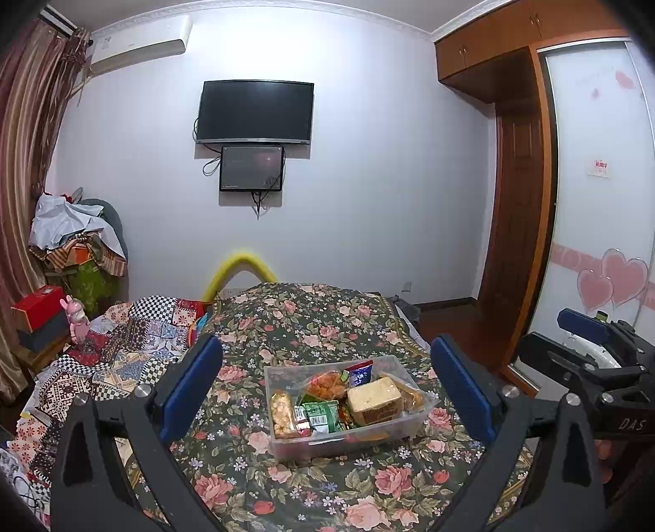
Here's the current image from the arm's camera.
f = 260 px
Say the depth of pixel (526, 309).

109.7 cm

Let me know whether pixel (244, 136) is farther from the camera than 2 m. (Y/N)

N

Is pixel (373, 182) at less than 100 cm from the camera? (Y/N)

N

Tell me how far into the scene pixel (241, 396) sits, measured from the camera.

42.0 cm

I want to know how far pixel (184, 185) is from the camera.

142.2 cm

